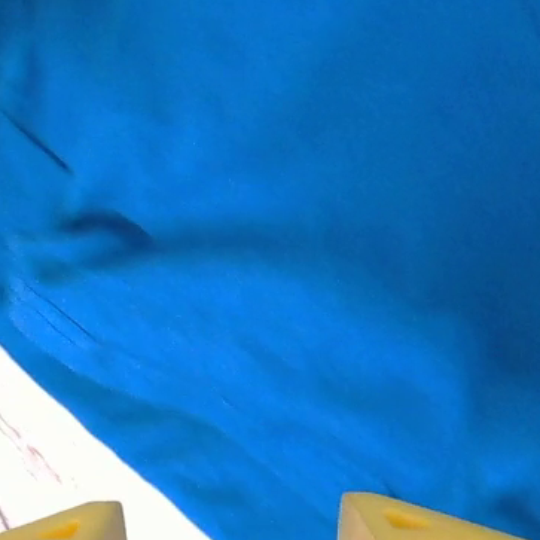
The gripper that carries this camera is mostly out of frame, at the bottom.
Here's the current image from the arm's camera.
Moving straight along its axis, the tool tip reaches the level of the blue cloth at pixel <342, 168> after 3.4 in.
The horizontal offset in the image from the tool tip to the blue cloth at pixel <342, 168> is 1.2 in right.
